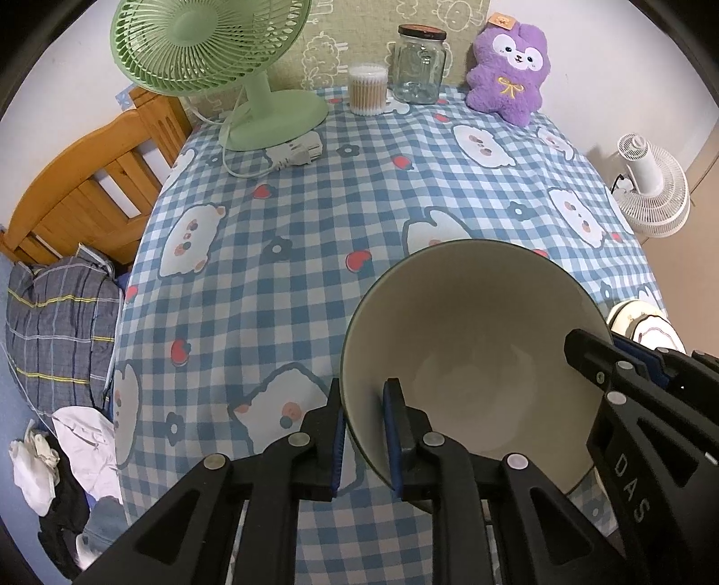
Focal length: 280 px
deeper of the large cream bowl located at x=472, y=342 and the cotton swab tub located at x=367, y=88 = The cotton swab tub
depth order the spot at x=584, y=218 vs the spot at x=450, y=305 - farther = The spot at x=584, y=218
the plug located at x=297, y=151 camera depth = 29.3 centimetres
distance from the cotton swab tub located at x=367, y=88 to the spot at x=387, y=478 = 41.9 centimetres
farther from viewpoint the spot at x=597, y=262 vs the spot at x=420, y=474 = The spot at x=597, y=262
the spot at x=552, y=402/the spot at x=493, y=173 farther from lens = The spot at x=493, y=173
